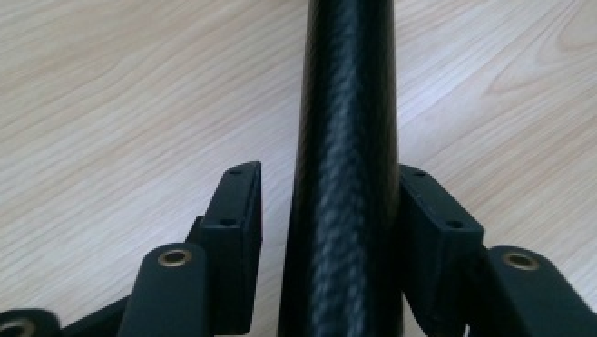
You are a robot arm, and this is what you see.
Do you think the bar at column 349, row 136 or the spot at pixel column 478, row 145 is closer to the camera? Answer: bar at column 349, row 136
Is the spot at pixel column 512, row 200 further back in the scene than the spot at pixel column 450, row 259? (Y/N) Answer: Y
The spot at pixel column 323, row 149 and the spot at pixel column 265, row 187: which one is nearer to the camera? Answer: spot at pixel column 323, row 149
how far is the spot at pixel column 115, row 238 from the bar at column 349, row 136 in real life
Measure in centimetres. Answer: 12.1
